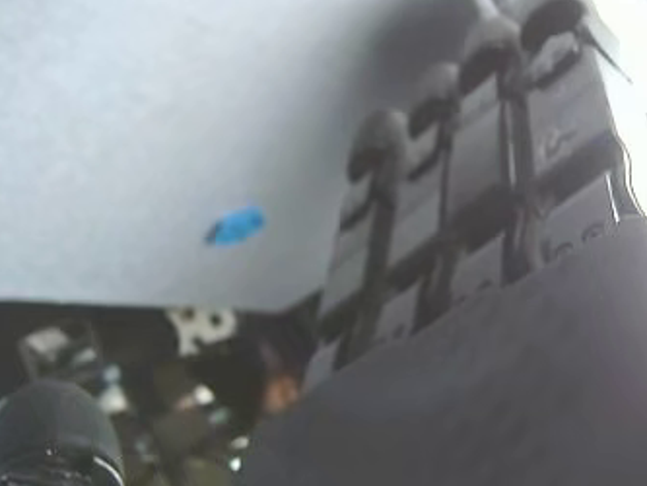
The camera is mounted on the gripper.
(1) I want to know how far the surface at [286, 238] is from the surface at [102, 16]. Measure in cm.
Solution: 40.2
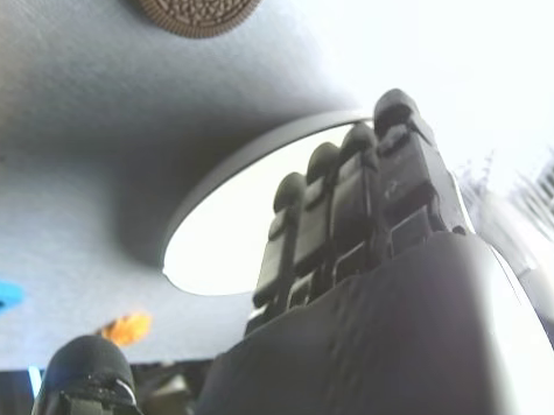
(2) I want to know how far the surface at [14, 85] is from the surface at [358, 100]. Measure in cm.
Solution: 16.9
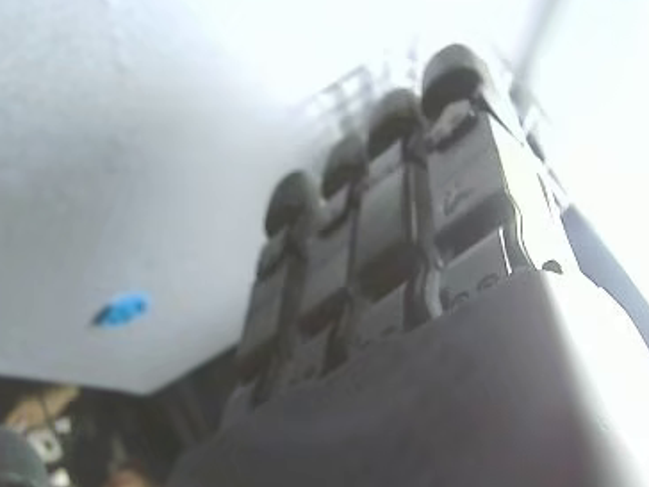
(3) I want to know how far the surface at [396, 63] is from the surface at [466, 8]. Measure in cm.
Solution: 6.5
